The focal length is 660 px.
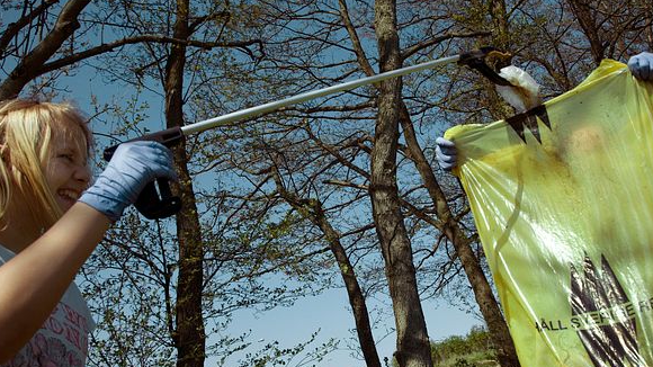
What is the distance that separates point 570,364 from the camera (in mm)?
2809

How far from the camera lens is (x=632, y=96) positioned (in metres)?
3.05

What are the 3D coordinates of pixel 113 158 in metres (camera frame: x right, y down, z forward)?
(-0.48, -0.06, 1.51)

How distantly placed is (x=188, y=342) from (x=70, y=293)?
4.29m

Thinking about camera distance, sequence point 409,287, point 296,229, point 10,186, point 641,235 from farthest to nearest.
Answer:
point 296,229, point 409,287, point 641,235, point 10,186

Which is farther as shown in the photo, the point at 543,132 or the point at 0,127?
the point at 543,132

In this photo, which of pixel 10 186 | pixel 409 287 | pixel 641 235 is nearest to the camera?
pixel 10 186

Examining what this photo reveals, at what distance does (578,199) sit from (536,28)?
5685 millimetres

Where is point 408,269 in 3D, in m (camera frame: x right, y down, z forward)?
(0.81, 0.86, 6.57)

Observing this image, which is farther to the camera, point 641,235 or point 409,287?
point 409,287

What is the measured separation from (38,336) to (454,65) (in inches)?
328

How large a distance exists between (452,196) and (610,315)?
8.44 m

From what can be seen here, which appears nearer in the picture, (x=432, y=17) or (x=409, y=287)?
(x=409, y=287)

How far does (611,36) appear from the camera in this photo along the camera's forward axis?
8.80m

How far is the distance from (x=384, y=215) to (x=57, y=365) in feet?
17.7

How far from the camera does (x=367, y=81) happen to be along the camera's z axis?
2417 mm

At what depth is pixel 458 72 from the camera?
930 centimetres

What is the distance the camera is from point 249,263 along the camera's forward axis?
21.3 ft

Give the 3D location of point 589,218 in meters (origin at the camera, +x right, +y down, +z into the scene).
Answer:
(1.18, 0.16, 2.92)

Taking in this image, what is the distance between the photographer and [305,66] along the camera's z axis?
992cm

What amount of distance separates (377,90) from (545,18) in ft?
8.42

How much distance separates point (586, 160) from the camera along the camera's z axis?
3.02m

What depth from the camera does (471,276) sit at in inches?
374
